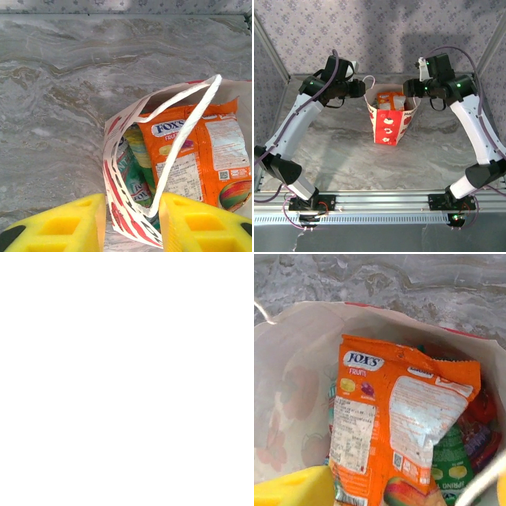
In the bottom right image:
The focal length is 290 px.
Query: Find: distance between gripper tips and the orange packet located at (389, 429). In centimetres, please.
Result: 13.6 cm.
